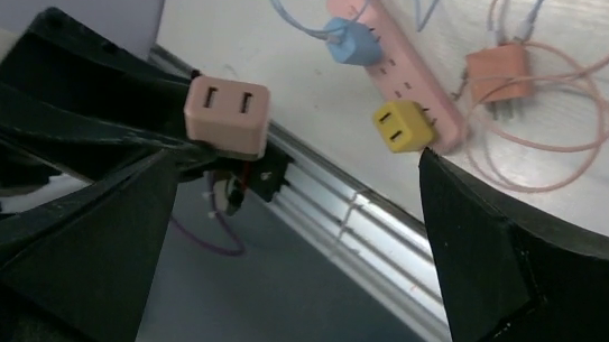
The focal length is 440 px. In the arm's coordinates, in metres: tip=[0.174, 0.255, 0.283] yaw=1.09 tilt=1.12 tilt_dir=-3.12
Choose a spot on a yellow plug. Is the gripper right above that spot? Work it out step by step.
Yellow plug: pixel (400, 122)
Spot straight below the gripper: (553, 138)
Offset right in the picture ≈ -0.091 m
Offset up in the picture ≈ 0.013 m
Picture right, in the arm's axes = (cos(yaw), sin(yaw)) = (cos(1.09), sin(1.09)) = (0.462, 0.887)
Picture up, in the arm's axes = (-sin(yaw), cos(yaw)) = (-0.887, 0.462)
Move = offset right × picture right + offset up × picture up = -0.091 × (0.462, 0.887) + 0.013 × (-0.887, 0.462) = (-0.054, -0.075) m
Goal = tip + move = (0.174, 0.255) + (-0.054, -0.075) = (0.120, 0.180) m
Distance to move = √((-0.054)² + (-0.075)²) = 0.092 m
Lined up (within 0.02 m)? 0.092 ≥ 0.02, so no
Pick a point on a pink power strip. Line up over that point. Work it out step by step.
Pink power strip: pixel (400, 75)
Spot straight below the gripper: (553, 138)
Offset right in the picture ≈ -0.119 m
Offset up in the picture ≈ 0.056 m
Picture right, in the arm's axes = (cos(yaw), sin(yaw)) = (cos(1.09), sin(1.09)) = (0.462, 0.887)
Picture up, in the arm's axes = (-sin(yaw), cos(yaw)) = (-0.887, 0.462)
Move = offset right × picture right + offset up × picture up = -0.119 × (0.462, 0.887) + 0.056 × (-0.887, 0.462) = (-0.105, -0.080) m
Goal = tip + move = (0.174, 0.255) + (-0.105, -0.080) = (0.069, 0.175) m
Distance to move = √((-0.105)² + (-0.080)²) = 0.132 m
Already lined up (within 0.02 m)? 0.132 ≥ 0.02, so no
